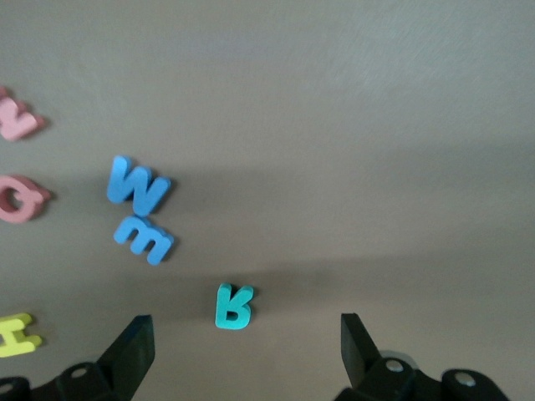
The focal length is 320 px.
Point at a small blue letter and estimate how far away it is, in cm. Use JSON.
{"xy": [232, 312], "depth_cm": 24.4}
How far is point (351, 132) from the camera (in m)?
0.213
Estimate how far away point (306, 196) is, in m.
0.224
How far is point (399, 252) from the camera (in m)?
0.233
